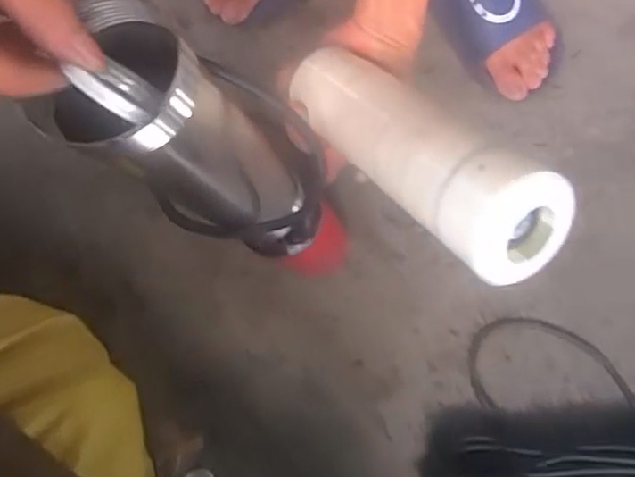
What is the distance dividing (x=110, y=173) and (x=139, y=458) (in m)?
0.317

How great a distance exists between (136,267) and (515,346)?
42.9 cm

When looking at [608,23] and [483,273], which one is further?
[608,23]

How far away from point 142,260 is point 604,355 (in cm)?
51.8

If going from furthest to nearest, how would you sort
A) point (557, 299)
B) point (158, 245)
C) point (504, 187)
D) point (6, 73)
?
point (158, 245)
point (557, 299)
point (504, 187)
point (6, 73)

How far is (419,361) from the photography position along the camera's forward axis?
67.0 cm

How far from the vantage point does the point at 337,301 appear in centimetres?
69.2

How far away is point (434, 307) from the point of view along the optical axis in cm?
67.3

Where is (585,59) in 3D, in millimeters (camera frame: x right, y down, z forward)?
(320, -212, 672)

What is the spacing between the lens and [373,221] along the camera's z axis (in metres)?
0.696

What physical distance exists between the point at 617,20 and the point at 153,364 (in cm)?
66.4

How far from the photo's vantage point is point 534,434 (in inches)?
24.74

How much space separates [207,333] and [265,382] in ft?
0.269

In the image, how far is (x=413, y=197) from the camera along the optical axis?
1.048ft

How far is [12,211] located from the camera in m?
0.764

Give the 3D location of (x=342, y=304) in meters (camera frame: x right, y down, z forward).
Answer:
(0.031, 0.069, 0.692)

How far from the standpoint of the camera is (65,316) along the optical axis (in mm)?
698

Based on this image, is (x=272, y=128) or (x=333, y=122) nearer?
(x=333, y=122)

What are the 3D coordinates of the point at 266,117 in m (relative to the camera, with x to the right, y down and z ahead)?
(-0.038, -0.094, 0.465)

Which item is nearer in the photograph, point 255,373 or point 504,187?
point 504,187

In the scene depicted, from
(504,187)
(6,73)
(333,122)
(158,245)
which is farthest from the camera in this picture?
(158,245)

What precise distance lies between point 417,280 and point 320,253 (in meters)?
0.113

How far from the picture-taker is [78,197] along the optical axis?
760mm
